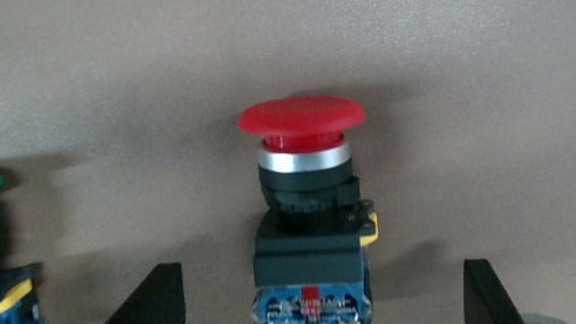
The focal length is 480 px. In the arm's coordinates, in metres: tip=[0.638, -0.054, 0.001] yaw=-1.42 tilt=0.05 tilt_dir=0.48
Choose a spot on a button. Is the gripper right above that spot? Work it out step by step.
Button: at (307, 205)
Spot straight below the gripper: (323, 270)
Error right in the image ≈ -0.003 m
Error up in the image ≈ 0.027 m
Image right, in the arm's axes = (cos(yaw), sin(yaw)) = (cos(-1.42), sin(-1.42)) = (0.150, -0.989)
Image up, in the arm's axes = (-sin(yaw), cos(yaw)) = (0.989, 0.150)
Move = error right × image right + error up × image up = -0.003 × (0.150, -0.989) + 0.027 × (0.989, 0.150) = (0.026, 0.007) m
Target = tip + move = (0.638, -0.054) + (0.026, 0.007) = (0.664, -0.047) m
Length of the move = √(0.026² + 0.007²) = 0.027 m
Lined up (within 0.02 m)? 0.027 ≥ 0.02, so no
